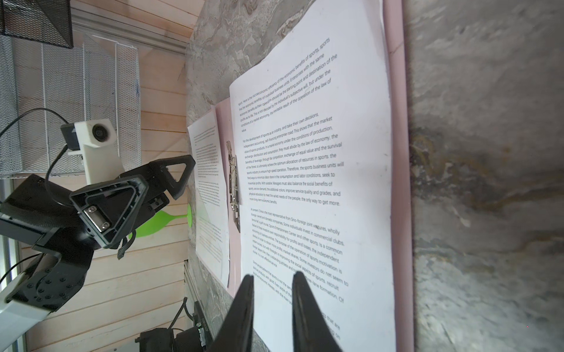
Input: Which gripper side, right or left, should face the metal clip for a sideways push, as the camera sees it?
Output: left
Input: Is the gripper's right side, from the camera's view, the side facing the metal clip?
Output: no
